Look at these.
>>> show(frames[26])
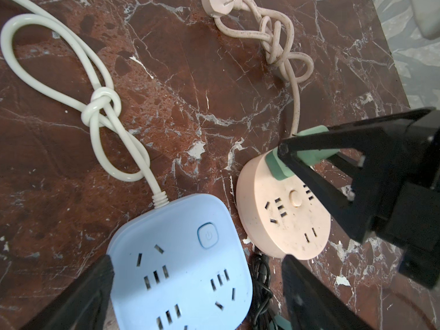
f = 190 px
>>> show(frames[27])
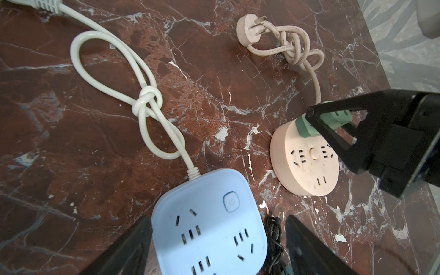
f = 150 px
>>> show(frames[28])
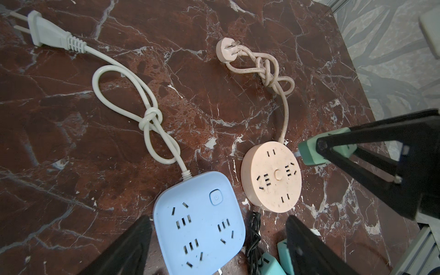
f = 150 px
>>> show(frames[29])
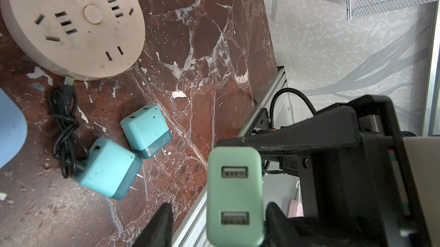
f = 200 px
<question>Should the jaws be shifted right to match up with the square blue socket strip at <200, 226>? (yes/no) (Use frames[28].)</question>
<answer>no</answer>
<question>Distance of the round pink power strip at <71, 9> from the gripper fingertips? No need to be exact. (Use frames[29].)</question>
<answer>18 cm</answer>
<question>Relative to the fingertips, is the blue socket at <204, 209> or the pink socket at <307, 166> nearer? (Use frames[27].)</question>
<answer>the blue socket</answer>
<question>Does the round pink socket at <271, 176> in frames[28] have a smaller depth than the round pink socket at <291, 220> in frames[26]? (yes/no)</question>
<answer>no</answer>
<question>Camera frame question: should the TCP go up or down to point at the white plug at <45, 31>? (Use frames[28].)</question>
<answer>up</answer>
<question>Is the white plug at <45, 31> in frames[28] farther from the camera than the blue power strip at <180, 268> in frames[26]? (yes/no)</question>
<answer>yes</answer>
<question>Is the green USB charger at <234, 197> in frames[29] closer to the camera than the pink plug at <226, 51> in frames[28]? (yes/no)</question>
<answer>yes</answer>
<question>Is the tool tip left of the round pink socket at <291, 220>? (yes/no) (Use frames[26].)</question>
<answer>yes</answer>
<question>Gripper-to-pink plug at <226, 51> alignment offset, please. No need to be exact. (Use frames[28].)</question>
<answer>2 cm to the right / 9 cm up</answer>
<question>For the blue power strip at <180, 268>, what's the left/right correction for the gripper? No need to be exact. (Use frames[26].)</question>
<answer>1 cm to the left</answer>
